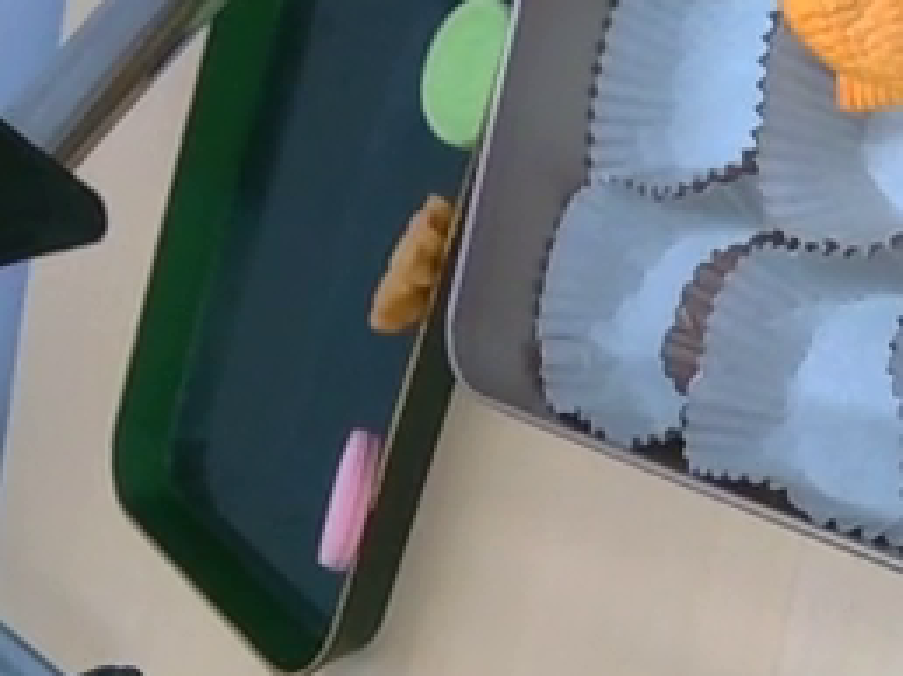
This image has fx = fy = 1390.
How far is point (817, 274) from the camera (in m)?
0.305
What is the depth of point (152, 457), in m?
0.548
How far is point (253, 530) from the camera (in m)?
0.509
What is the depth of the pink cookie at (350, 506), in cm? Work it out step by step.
Physical size ≈ 4.3 cm
Opposite edges: (335, 568), (369, 432)
Apparent size = √((369 − 335)² + (568 − 432)²) = 140 px
Distance = focal length × physical size ÷ apparent size = 1390 × 4.3 ÷ 140 = 42.7 cm
